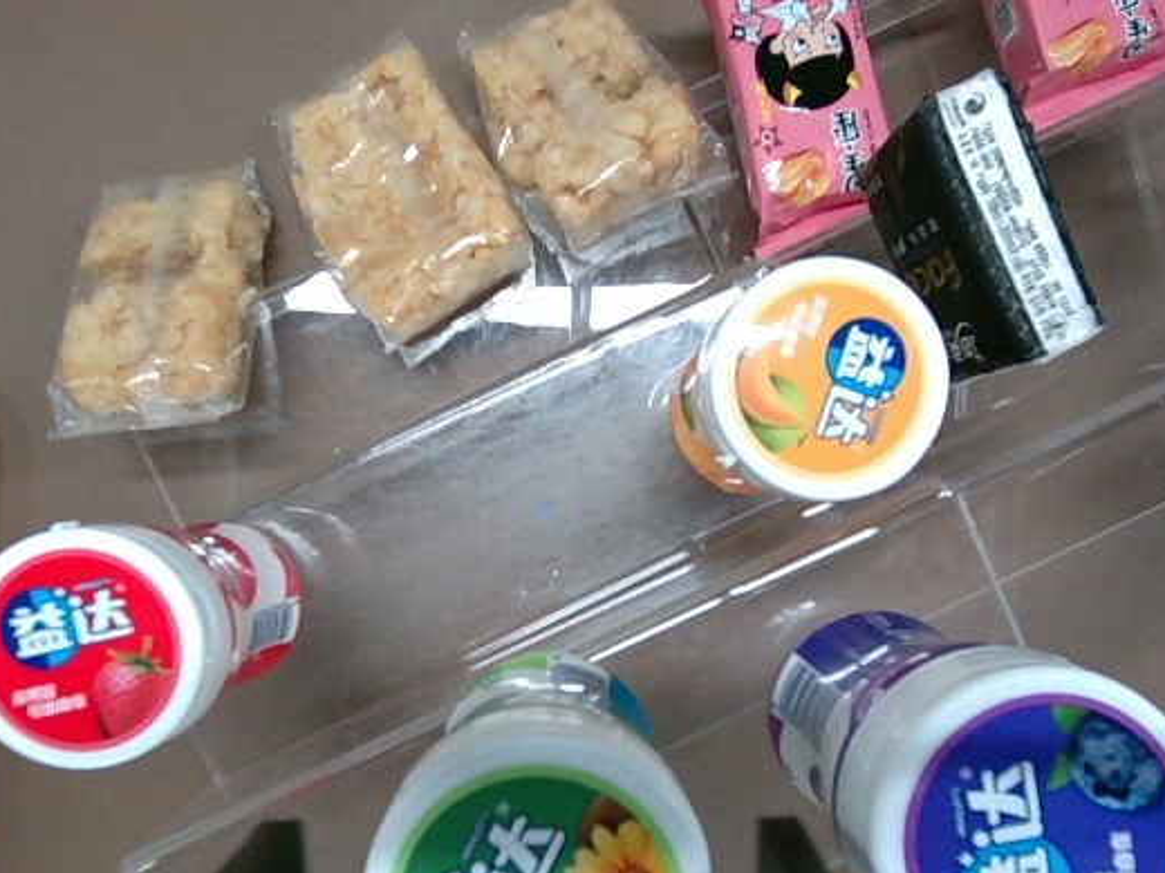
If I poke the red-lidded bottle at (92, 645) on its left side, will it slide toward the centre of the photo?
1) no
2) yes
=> 2
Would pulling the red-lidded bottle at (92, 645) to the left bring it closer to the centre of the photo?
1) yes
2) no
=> 2
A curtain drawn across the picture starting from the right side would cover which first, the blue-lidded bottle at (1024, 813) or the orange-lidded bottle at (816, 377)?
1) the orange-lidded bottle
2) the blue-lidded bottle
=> 2
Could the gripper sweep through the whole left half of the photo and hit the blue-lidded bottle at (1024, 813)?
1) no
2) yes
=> 1
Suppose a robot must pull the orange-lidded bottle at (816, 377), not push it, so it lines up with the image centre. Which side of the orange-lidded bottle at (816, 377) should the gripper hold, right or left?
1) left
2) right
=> 1
